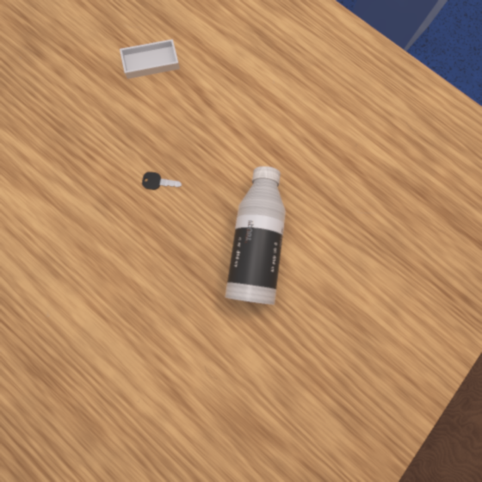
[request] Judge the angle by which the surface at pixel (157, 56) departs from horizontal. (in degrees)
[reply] approx. 0°
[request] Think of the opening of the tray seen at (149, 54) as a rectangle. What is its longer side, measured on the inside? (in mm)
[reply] approx. 63 mm
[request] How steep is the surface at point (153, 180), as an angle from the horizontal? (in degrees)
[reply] approx. 0°
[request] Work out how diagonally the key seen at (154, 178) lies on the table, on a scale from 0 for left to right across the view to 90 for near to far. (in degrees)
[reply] approx. 8°
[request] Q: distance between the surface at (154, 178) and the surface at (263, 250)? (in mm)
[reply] approx. 160 mm
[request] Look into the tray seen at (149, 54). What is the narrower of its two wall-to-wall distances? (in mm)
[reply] approx. 31 mm
